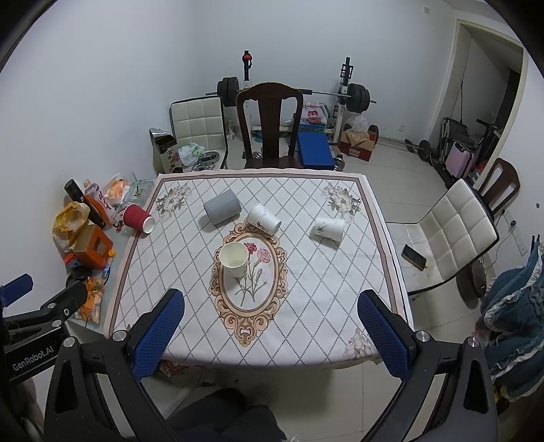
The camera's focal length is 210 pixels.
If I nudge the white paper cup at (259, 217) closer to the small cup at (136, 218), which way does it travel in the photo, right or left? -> Left
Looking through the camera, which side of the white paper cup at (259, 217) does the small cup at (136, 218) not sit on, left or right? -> Right
